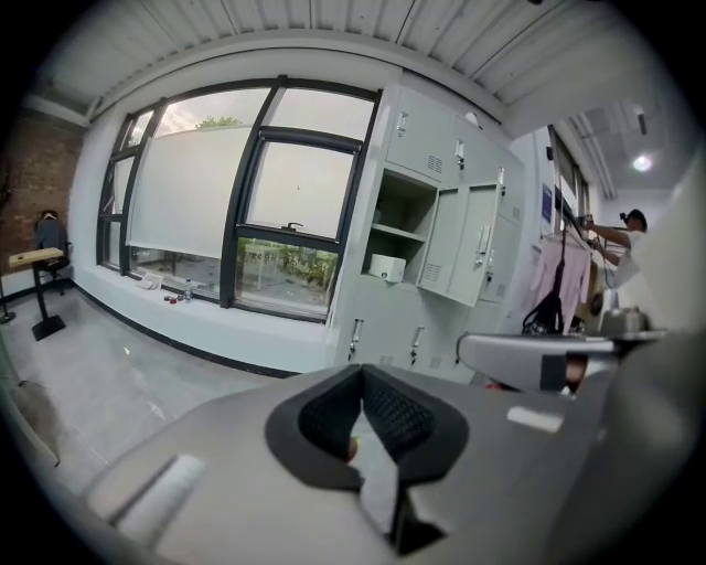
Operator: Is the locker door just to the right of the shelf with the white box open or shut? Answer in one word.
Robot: Open
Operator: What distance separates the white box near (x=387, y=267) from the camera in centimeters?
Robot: 62.0 centimetres
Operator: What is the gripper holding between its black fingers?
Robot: Nothing
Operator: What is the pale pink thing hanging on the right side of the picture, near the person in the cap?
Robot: A piece of clothing
